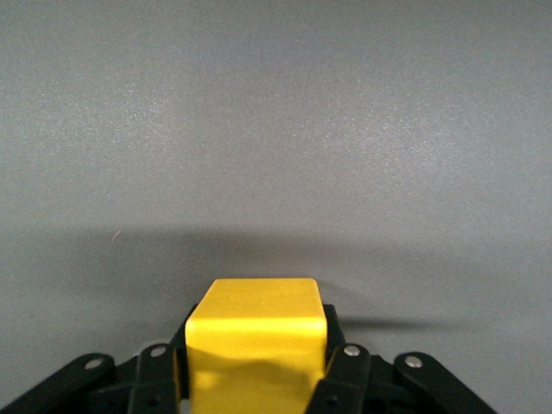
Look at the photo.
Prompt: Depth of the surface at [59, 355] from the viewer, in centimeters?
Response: 16.9 cm.

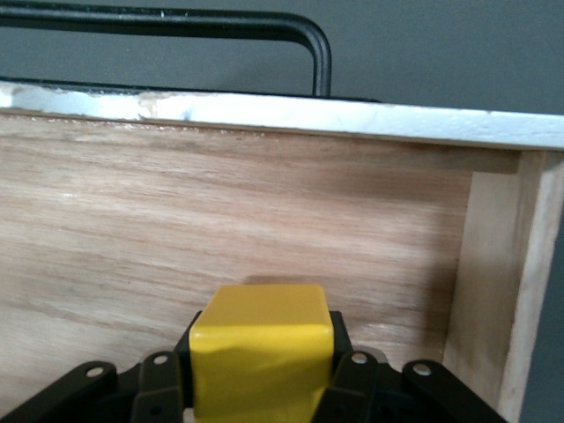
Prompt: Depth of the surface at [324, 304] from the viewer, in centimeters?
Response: 12.9 cm.

